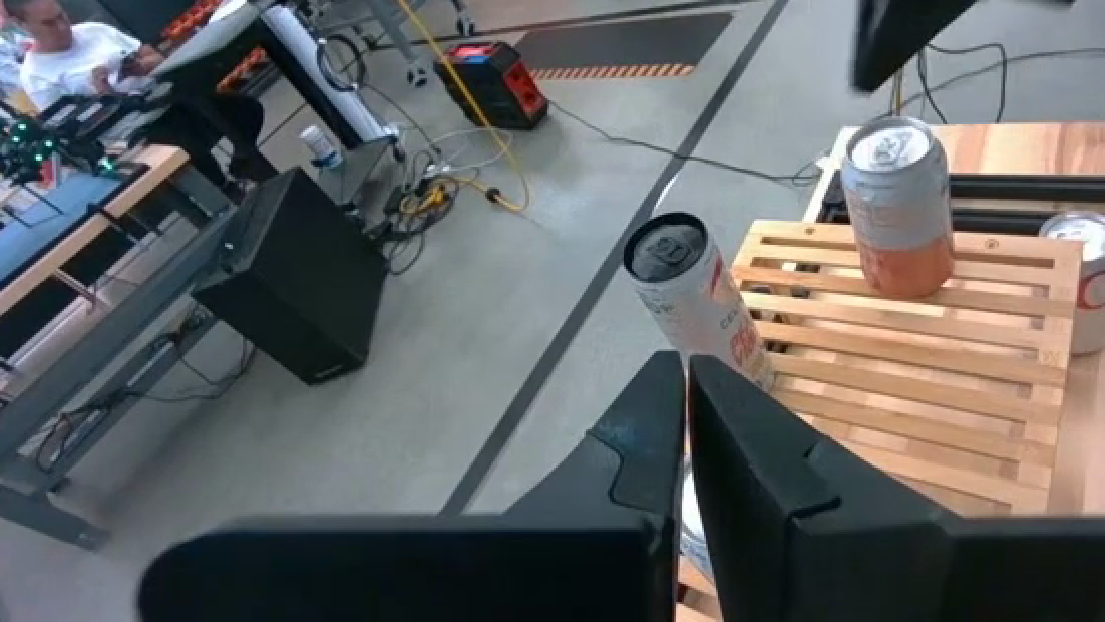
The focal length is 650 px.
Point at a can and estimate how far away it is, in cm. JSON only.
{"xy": [674, 267], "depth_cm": 37.5}
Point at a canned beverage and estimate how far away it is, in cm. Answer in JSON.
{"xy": [893, 167], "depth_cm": 40.2}
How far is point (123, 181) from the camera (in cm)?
216.3
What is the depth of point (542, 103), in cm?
310.1
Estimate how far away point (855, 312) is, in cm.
48.8
